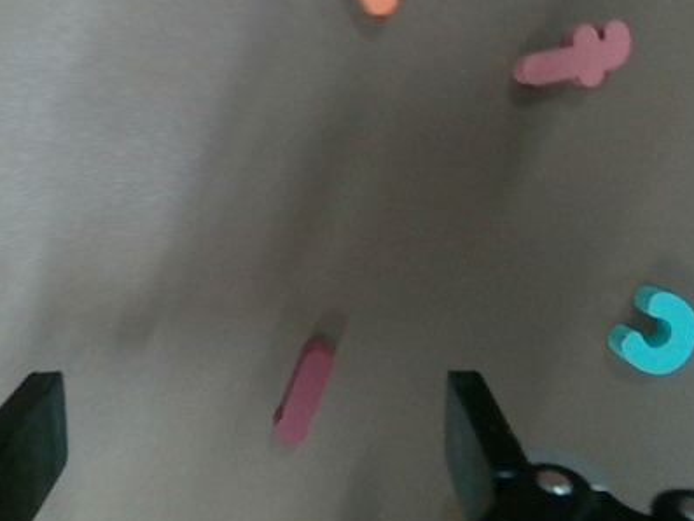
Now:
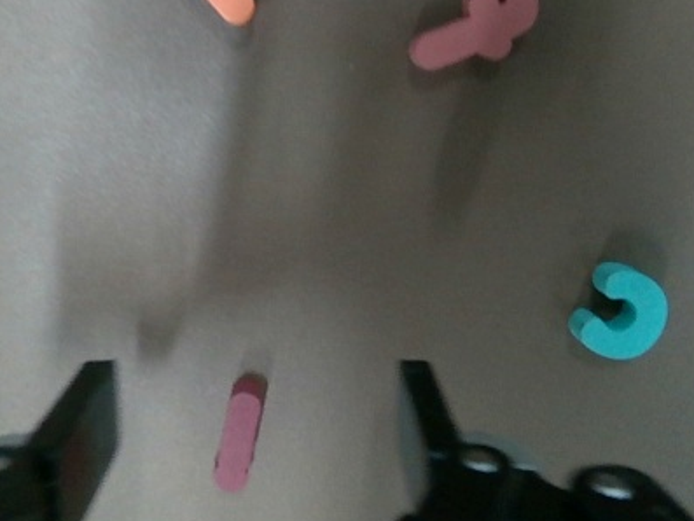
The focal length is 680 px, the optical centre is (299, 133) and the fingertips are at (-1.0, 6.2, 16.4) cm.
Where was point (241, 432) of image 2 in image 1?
[309, 386]
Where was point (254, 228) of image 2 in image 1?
[351, 201]
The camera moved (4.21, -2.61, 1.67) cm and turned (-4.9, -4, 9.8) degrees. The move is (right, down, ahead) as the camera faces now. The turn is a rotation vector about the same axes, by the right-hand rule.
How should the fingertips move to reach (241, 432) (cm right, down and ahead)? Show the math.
Same point in image 1: (309, 386)
Lens distortion: small
Without the rotation = (309, 386) rotated by (4.9, 4, -9.8) degrees = (393, 314)
Disparity in x = 393 - 241 = 152 px
Pixels from centre = 393 - 299 = 94 px
Depth = (focal length · move right - pixels from centre · move ahead) / disparity = (680 · 4.21 - 94 · 1.67) / 152 = (2862.8 - 156.98) / 152 = 2705.82 / 152 = 17.8 cm
Right of the camera = (x - centre x) · depth / focal length = (241 - 299) · 17.8 / 680 = -1.5 cm
Down from the camera = (y - centre y) · depth / focal length = (432 - 133) · 17.8 / 680 = 7.8 cm
From the fingertips = (right, down, depth) - fingertips = (-1.5, 7.8, 17.8) - (-1.0, 6.2, 16.4) = (-0.5, 1.6, 1.4) cm
If I closed now, would that point be between the fingertips? maybe
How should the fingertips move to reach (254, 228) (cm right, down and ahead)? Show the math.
Same point in image 1: (351, 201)
Lens distortion: small
Without the rotation = (351, 201) rotated by (4.9, 4, -9.8) degrees = (404, 129)
Disparity in x = 404 - 254 = 150 px
Pixels from centre = 404 - 299 = 105 px
Depth = (focal length · move right - pixels from centre · move ahead) / disparity = (680 · 4.21 - 105 · 1.67) / 150 = (2862.8 - 175.35) / 150 = 2687.45 / 150 = 17.9 cm
Right of the camera = (x - centre x) · depth / focal length = (254 - 299) · 17.9 / 680 = -1.2 cm
Down from the camera = (y - centre y) · depth / focal length = (228 - 133) · 17.9 / 680 = 2.5 cm
From the fingertips = (right, down, depth) - fingertips = (-1.2, 2.5, 17.9) - (-1.0, 6.2, 16.4) = (-0.2, -3.7, 1.5) cm
If I closed now, would that point be between the fingertips? no
